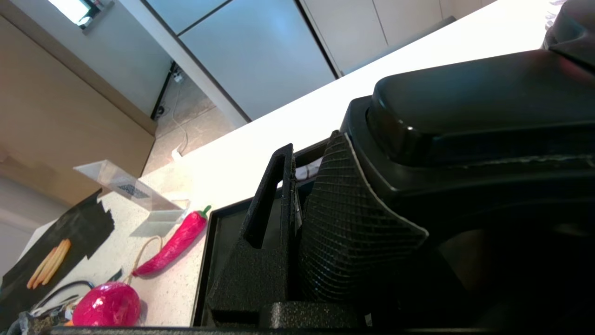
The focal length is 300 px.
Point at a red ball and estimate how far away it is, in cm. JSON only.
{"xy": [108, 308], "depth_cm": 39.4}
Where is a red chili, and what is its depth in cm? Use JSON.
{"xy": [193, 224], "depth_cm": 47.2}
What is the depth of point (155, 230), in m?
0.56
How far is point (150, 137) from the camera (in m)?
3.04
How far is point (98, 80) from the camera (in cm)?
273.6
